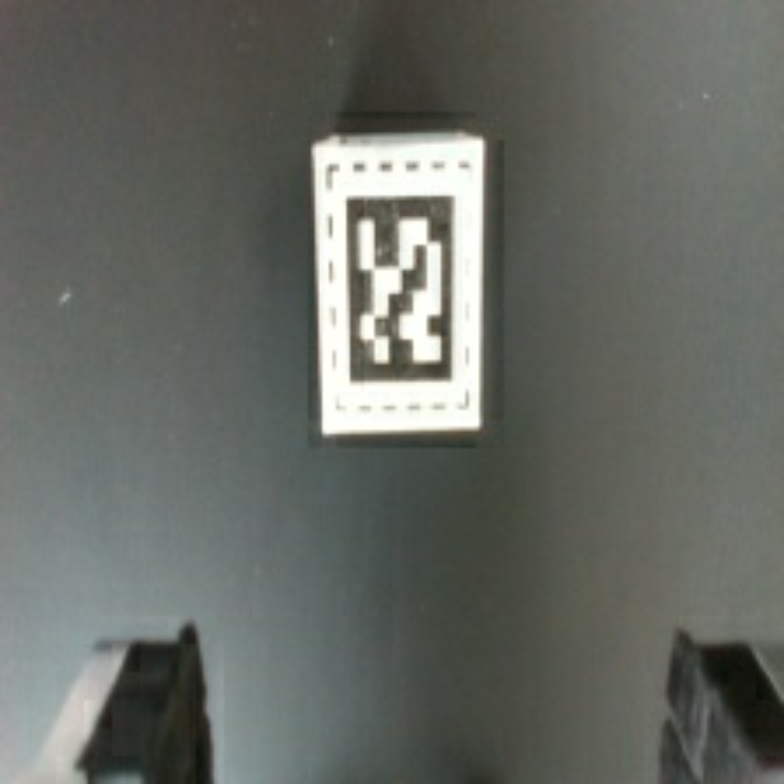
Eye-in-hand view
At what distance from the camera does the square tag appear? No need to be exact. 100 millimetres
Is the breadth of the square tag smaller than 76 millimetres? Yes
